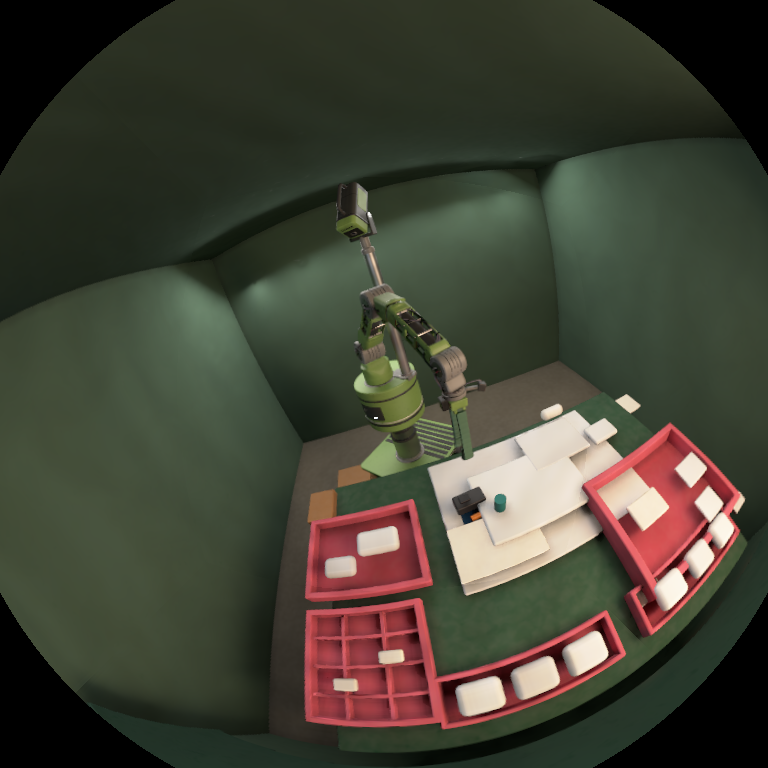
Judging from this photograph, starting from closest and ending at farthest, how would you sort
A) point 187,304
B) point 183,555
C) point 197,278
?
point 183,555, point 187,304, point 197,278

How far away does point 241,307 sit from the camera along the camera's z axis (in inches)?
87.34

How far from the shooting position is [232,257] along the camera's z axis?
1981mm

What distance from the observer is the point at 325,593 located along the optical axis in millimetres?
767

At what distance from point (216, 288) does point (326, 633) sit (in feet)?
8.582

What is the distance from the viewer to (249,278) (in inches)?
82.75

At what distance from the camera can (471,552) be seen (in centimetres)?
78.5

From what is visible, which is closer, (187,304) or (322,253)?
(187,304)

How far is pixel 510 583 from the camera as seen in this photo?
26.01 inches

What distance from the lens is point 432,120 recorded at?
728mm

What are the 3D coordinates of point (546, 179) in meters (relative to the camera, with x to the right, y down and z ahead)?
(1.603, -2.018, 1.685)

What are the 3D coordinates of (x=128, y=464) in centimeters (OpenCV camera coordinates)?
(-122.1, 38.5, 79.2)

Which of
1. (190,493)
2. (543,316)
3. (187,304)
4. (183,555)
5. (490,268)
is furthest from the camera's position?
(543,316)

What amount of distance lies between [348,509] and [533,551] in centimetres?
86.0

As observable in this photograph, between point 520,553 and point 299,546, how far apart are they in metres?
1.751

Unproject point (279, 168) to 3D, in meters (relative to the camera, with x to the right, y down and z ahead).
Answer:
(-0.478, -0.985, 0.852)

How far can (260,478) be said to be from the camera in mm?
1923

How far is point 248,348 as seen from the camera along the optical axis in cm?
238.3

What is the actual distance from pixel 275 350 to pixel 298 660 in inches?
104.07

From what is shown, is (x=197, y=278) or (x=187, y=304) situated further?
(x=197, y=278)

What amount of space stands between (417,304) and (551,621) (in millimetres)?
2456

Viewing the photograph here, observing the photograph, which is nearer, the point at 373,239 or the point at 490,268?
the point at 373,239

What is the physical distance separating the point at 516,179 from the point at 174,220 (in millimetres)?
2817
